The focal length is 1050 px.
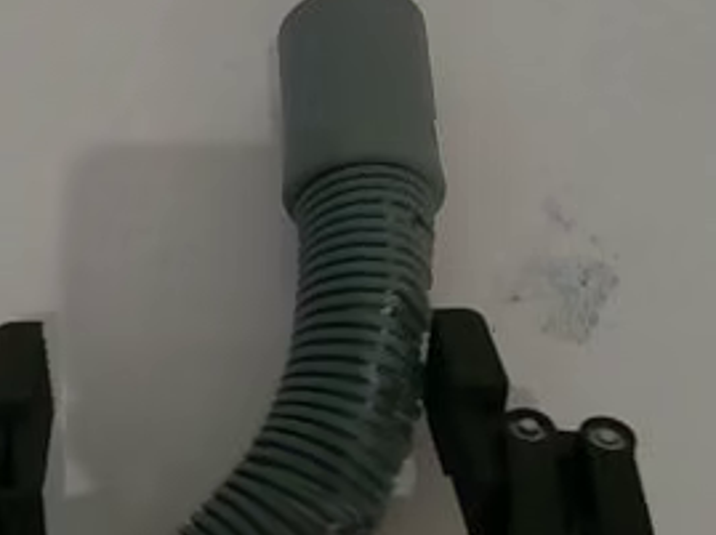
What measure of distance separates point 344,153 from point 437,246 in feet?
0.108

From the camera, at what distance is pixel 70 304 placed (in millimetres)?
190

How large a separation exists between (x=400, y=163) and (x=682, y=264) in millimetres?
60

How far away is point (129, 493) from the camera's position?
0.578 ft

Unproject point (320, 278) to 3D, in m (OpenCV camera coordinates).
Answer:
(-0.006, 0.002, 0.173)

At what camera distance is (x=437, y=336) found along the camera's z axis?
17.0 centimetres

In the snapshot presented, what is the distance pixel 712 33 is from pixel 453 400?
0.106 m

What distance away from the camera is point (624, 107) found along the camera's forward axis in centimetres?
21.4

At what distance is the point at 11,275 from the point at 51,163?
25 millimetres

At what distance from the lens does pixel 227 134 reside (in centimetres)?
20.7

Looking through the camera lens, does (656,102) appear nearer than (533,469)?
No

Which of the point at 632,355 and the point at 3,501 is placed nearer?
the point at 3,501

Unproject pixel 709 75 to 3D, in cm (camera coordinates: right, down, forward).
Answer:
(6.8, -3.8, 21.8)

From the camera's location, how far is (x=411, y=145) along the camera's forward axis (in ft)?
0.584

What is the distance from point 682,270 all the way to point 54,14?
0.136m

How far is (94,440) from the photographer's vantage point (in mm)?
180

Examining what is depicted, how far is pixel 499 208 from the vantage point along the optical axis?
203 mm

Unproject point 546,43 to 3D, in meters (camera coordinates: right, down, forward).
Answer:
(0.038, -0.046, 0.220)

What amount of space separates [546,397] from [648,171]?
0.050 m

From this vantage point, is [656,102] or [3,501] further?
[656,102]

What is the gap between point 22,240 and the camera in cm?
19.5
